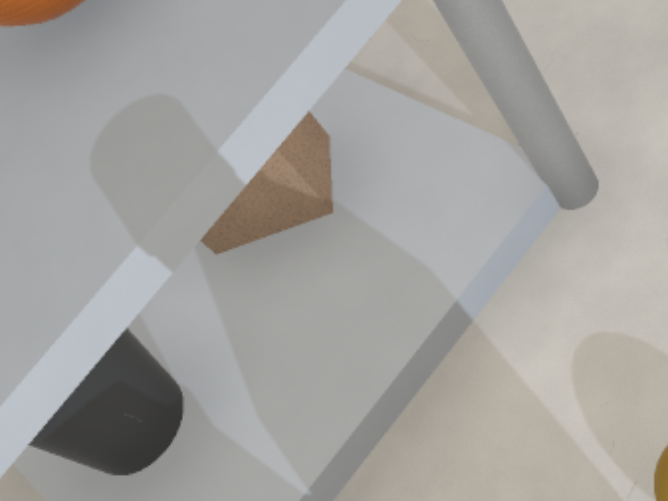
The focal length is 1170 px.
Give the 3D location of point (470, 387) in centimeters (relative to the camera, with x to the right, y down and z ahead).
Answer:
(5.6, 5.6, 47.5)

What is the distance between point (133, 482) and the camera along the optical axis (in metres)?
0.51

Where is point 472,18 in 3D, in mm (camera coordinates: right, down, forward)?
(48, -81, 410)

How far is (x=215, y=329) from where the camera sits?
0.54 m

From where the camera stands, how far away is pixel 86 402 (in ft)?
1.52

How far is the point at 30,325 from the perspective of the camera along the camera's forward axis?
1.217 feet

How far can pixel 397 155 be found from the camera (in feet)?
1.77

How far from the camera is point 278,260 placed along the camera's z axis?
0.54 m

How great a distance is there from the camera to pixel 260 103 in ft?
1.23

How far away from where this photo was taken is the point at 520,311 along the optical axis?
0.48 m

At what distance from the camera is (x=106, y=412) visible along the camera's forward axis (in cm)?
47.5
